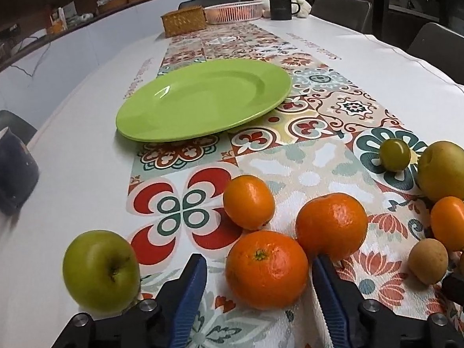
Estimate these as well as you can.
Question: Where, left or right, would the green apple be in a left-right mirrored copy of the picture?
Answer: Right

Question: From the camera's perspective, is 'to the right of the black mug' a wrong description of where the green apple is?
Answer: Yes

